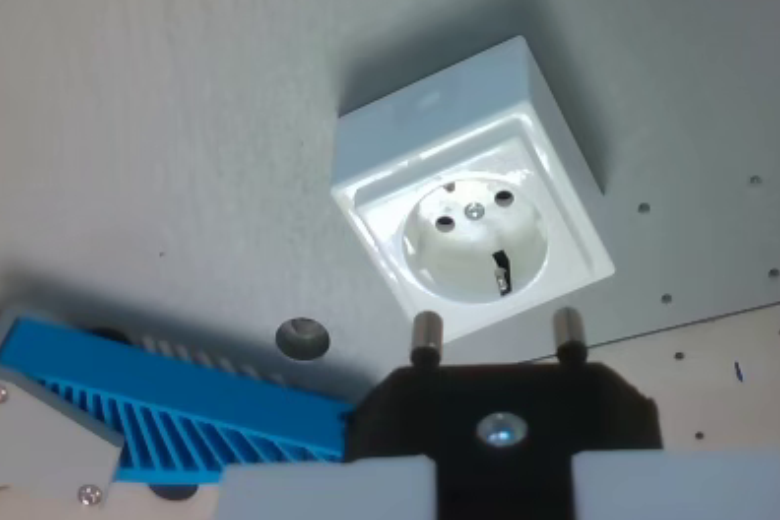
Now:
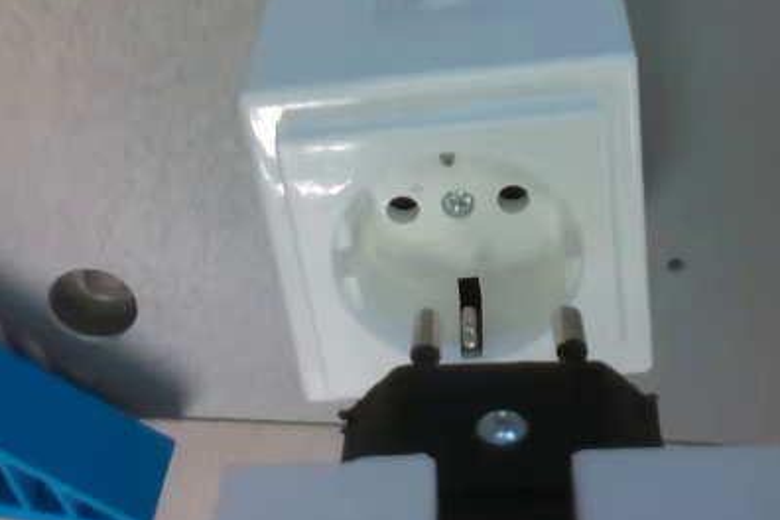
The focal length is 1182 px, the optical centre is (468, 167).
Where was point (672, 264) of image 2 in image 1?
[641, 208]
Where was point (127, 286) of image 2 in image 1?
[319, 324]
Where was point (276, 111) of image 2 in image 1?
[351, 191]
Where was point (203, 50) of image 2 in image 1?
[314, 169]
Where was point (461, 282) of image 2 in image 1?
[495, 255]
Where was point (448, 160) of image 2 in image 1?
[450, 188]
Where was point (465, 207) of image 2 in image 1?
[479, 212]
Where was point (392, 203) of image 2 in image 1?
[438, 222]
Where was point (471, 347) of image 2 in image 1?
[504, 289]
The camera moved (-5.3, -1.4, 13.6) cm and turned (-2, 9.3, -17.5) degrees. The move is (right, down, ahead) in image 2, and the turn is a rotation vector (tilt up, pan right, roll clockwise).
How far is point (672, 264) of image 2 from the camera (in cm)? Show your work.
Match in image 1: (641, 208)
Lens distortion: small
Corrected for the turn = (641, 208) rotated by (2, -9.3, 17.5) degrees = (437, 188)
Parallax in x = 437 - 672 = -235 px
Pixels from centre = 437 - 468 = -31 px
Depth = (focal length * move right - pixels from centre * move ahead) / parallax = (1182 * (-5.3) - (-31) * 13.6) / (-235) = (-6264.6 - (-421.6)) / (-235) = -5843 / (-235) = 24.9 cm
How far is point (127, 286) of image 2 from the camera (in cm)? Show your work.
Match in image 1: (319, 324)
Lens distortion: small
Corrected for the turn = (319, 324) rotated by (2, -9.3, 17.5) degrees = (86, 204)
Parallax in y = 204 - 286 = -82 px
Pixels from centre = 204 - 167 = 37 px
Depth = (focal length * move down - pixels from centre * move ahead) / parallax = (1182 * (-1.4) - 37 * 13.6) / (-82) = (-1654.8 - 503.2) / (-82) = -2158 / (-82) = 26.3 cm
